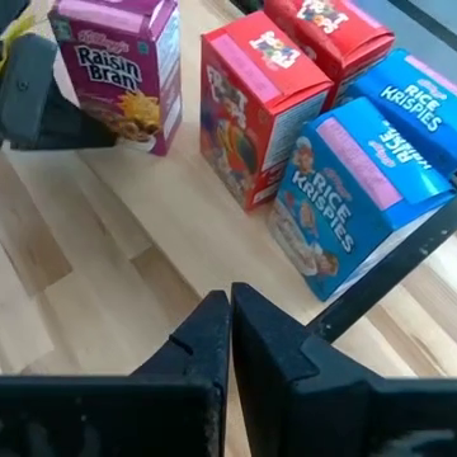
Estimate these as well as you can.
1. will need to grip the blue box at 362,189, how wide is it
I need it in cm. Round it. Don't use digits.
Seven centimetres
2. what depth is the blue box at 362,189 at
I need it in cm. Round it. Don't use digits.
Twenty centimetres
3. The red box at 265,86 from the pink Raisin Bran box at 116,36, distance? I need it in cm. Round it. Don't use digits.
Ten centimetres
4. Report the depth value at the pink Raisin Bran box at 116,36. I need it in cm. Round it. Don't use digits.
Twenty-five centimetres
